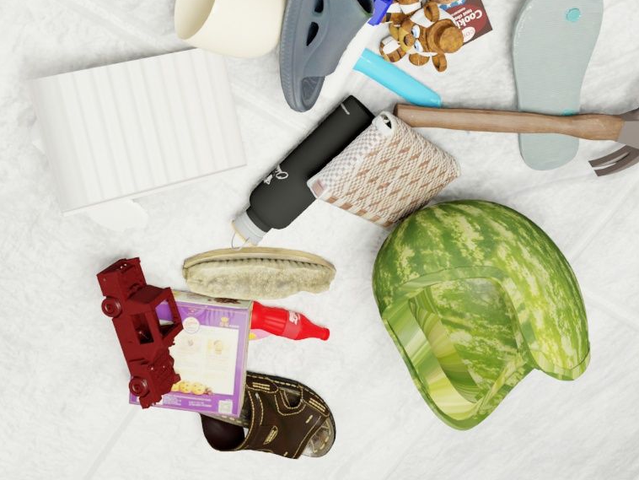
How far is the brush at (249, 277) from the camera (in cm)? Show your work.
Edges: (181, 273), (336, 273)
True span across the line of sight ~ 19.4 cm
Span in pixels = 336 - 181 = 155 px
Focal length ~ 770 px
Distance from the camera = focal length * true span / span in pixels = 770 * 19.4 / 155 = 96.4 cm
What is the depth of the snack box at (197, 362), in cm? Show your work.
Edges: (215, 299), (197, 412)
True span across the line of sight ~ 14.4 cm
Span in pixels = sqrt((215 - 197)**2 + (412 - 299)**2) = 114 px
Distance from the camera = focal length * true span / span in pixels = 770 * 14.4 / 114 = 97.3 cm
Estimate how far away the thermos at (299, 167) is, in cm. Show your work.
Edges: (238, 238), (368, 109)
True span across the line of sight ~ 21.6 cm
Span in pixels = sqrt((368 - 238)**2 + (238 - 109)**2) = 183 px
Distance from the camera = focal length * true span / span in pixels = 770 * 21.6 / 183 = 90.9 cm
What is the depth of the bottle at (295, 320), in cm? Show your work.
Edges: (250, 315), (330, 334)
True span across the line of sight ~ 10.7 cm
Span in pixels = sqrt((330 - 250)**2 + (334 - 315)**2) = 82 px
Distance from the camera = focal length * true span / span in pixels = 770 * 10.7 / 82 = 100.5 cm
